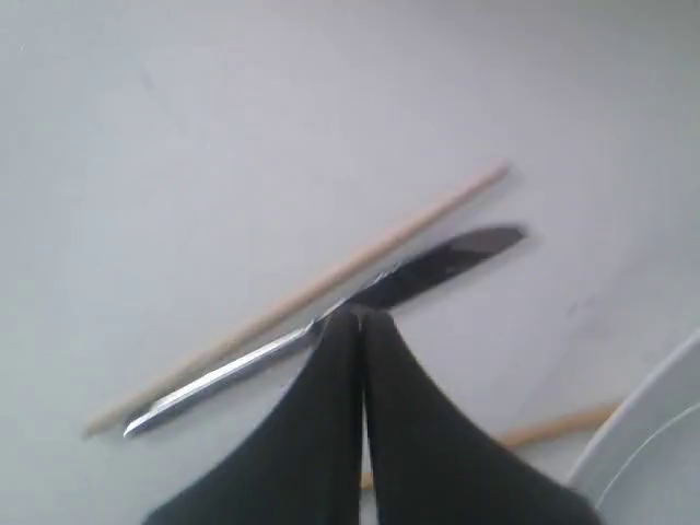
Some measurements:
Wiping the photo from its right edge toward its left edge, which gets reached sooner, the wooden chopstick at pixel (306, 292) or the steel knife at pixel (432, 271)? Format: JSON -> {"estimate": "the steel knife"}
If a scanner bar swept this photo starting at its right side, which would it pass over sooner, the steel knife at pixel (432, 271) or the wooden chopstick at pixel (306, 292)? Format: JSON -> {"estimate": "the steel knife"}
